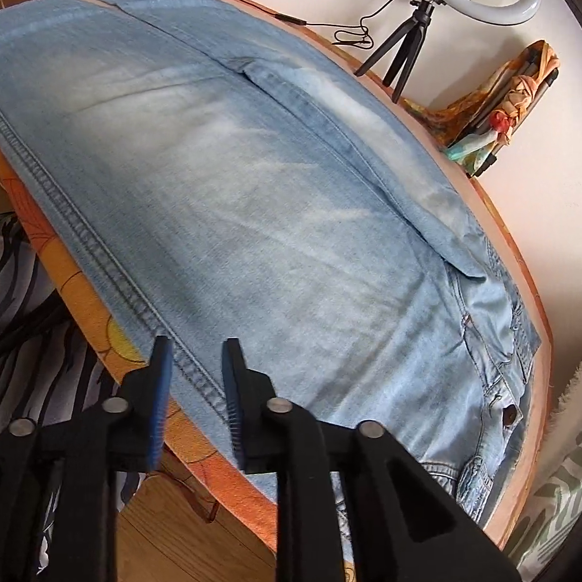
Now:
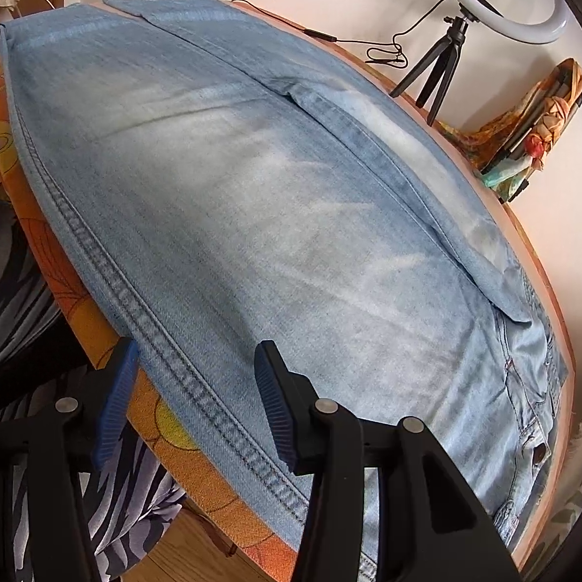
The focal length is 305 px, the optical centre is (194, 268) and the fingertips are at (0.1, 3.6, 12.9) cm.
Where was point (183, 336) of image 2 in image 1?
[130, 264]
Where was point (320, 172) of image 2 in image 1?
[265, 137]
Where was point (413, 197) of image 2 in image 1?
[358, 159]
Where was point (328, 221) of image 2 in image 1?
[268, 176]
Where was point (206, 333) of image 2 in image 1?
[150, 261]
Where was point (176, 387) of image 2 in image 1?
[124, 304]
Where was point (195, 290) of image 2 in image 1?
[143, 228]
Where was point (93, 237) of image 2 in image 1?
[62, 193]
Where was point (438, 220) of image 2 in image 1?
[382, 179]
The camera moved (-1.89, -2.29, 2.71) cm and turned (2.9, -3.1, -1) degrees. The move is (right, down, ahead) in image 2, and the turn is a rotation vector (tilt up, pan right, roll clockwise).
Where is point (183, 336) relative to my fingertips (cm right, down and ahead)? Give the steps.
Same point in image 1: (130, 264)
Lens distortion: small
With the camera's turn undone = (130, 264) rotated by (-2.9, 3.1, 1) degrees = (147, 278)
Disparity in y = 278 − 336 = -58 px
Pixels from centre = 278 − 268 = 10 px
Depth = (focal length × move down − pixels from centre × move ahead) / disparity = (305 × (-2.29) − 10 × 2.71) / (-58) = (-698.45 − 27.1) / (-58) = -725.55 / (-58) = 12.5 cm
Right of the camera = (x − centre x) × depth / focal length = (183 − 194) × 12.5 / 305 = -0.5 cm
Down from the camera = (y − centre y) × depth / focal length = (336 − 268) × 12.5 / 305 = 2.8 cm
Offset = (right, down, depth) − fingertips = (-0.5, 2.8, 12.5) − (0.1, 3.6, 12.9) = (-0.6, -0.8, -0.4) cm
Between the fingers? yes
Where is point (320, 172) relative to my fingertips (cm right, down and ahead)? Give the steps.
Same point in image 1: (265, 137)
Lens distortion: too large to triangulate
Estimated depth ≈ 19.0 cm
Right of the camera ≈ 8.7 cm
Down from the camera ≈ -6.6 cm
Offset = (right, down, depth) − fingertips = (8.7, -6.6, 19.0) − (0.1, 3.6, 12.9) = (8.6, -10.2, 6.1) cm
Between the fingers? no
